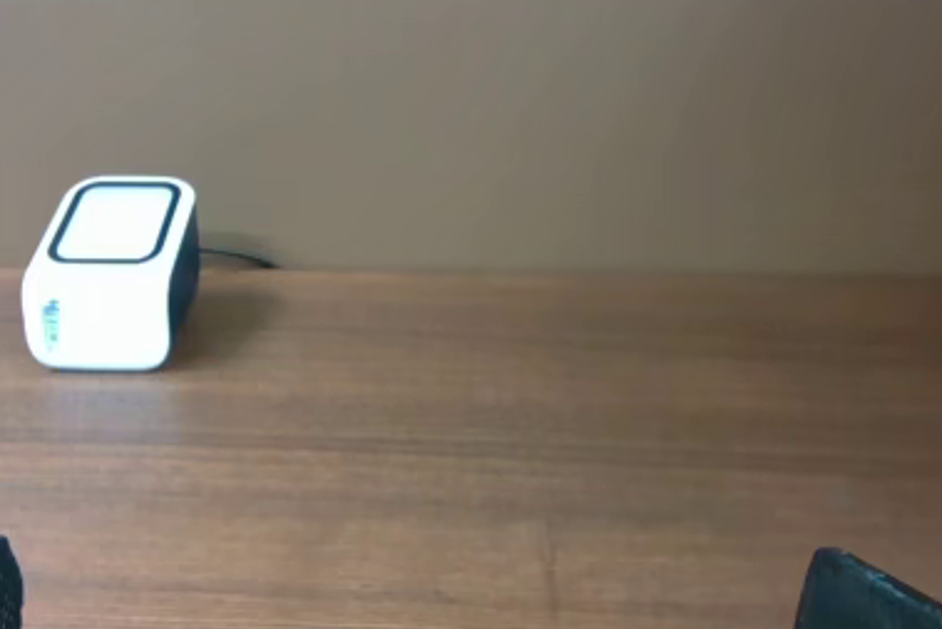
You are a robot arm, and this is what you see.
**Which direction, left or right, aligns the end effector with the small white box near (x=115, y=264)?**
left

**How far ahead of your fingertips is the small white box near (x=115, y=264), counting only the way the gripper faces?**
37.8 centimeters

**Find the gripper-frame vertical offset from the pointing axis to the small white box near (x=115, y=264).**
down by 11.7 centimeters

